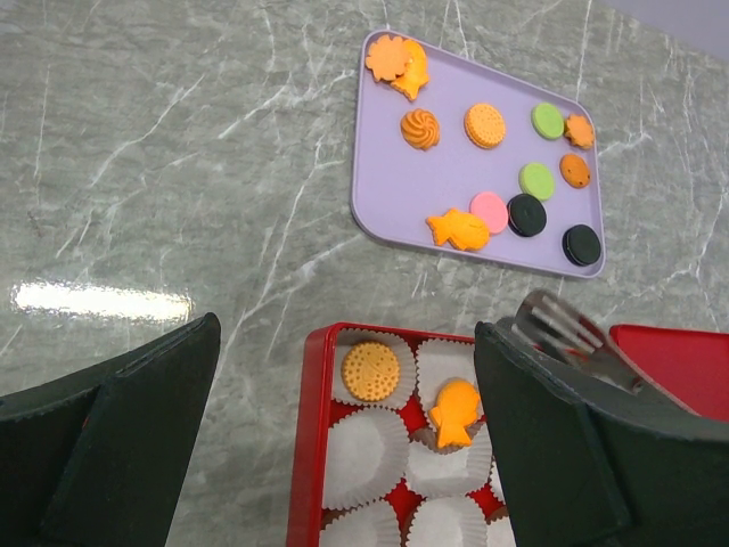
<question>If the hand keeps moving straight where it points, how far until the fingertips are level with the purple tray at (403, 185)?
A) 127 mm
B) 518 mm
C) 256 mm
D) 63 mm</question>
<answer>C) 256 mm</answer>
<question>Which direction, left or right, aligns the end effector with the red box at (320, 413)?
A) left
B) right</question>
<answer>A) left</answer>
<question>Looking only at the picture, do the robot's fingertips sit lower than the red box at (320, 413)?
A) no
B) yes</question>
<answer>A) no</answer>
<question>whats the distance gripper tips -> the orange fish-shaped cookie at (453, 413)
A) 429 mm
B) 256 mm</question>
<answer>B) 256 mm</answer>
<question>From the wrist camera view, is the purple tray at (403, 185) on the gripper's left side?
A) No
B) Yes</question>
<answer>A) No</answer>
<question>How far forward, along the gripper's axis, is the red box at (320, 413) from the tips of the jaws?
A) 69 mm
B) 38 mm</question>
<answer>B) 38 mm</answer>
